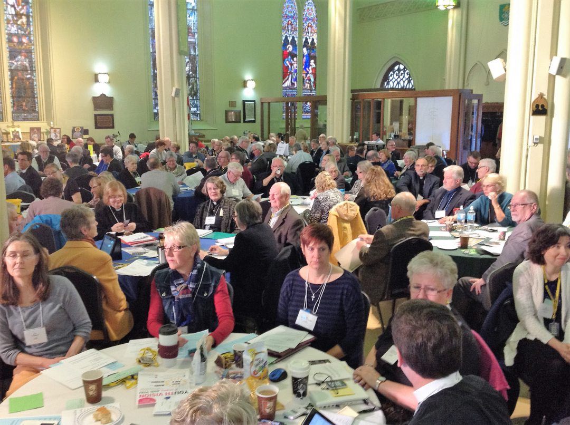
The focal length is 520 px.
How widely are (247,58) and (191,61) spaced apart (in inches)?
81.3

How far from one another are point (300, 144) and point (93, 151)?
5178mm

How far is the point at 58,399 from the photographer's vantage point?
217 cm

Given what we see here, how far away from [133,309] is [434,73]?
15913mm

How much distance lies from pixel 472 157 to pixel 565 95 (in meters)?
2.30

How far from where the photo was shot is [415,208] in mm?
4477

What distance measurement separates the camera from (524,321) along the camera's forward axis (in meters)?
3.11

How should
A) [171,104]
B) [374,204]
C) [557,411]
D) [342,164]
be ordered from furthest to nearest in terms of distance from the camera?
1. [171,104]
2. [342,164]
3. [374,204]
4. [557,411]

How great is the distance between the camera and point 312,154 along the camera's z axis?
12406mm

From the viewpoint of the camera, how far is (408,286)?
450cm

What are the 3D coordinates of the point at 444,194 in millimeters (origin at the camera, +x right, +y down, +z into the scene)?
(1913, -212, 6195)

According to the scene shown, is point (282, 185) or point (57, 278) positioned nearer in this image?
point (57, 278)

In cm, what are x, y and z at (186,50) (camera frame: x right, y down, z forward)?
(-236, -389, 1241)

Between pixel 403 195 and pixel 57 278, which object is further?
pixel 403 195

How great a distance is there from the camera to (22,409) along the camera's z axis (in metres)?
2.10

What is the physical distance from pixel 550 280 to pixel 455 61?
14799mm

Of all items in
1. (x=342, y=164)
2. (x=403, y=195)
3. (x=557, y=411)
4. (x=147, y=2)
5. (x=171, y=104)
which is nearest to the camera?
(x=557, y=411)

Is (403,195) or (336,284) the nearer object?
(336,284)

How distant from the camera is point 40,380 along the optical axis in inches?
92.2

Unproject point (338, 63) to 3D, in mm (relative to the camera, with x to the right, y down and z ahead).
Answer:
(1429, -4017, 13930)

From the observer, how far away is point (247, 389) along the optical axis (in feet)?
7.26

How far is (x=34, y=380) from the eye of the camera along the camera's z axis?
2340 mm

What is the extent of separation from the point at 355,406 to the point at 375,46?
62.4ft
